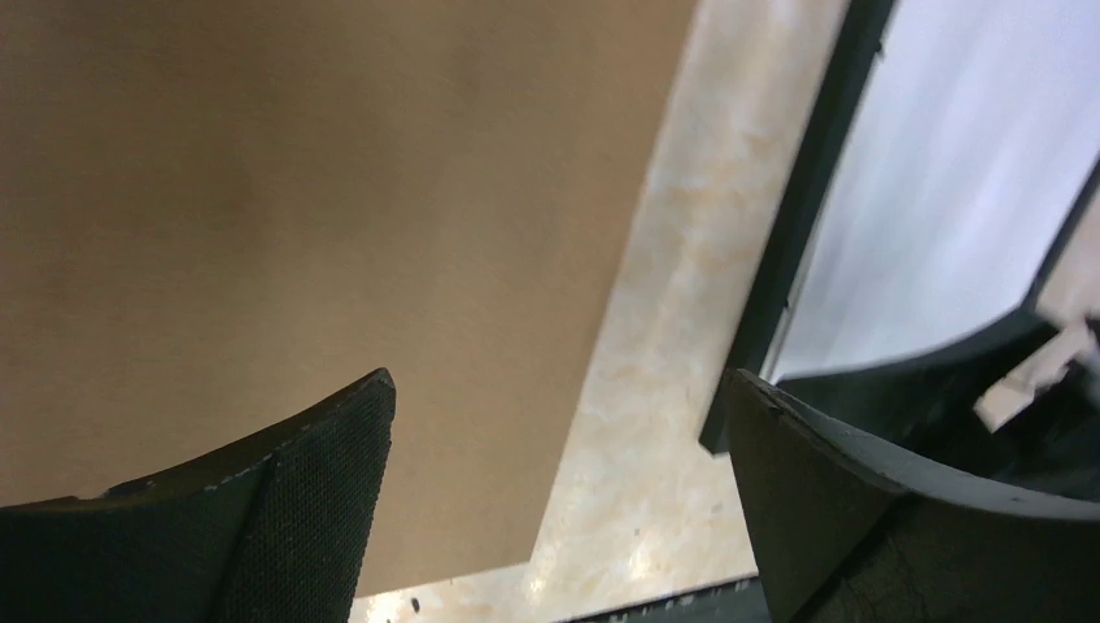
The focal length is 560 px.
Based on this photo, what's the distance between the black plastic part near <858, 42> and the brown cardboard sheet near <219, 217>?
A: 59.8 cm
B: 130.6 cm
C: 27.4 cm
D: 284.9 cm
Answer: C
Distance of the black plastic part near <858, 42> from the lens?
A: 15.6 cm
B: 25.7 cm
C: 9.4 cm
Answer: B
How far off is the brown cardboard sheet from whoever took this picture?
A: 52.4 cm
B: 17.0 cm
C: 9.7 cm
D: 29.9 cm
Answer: B
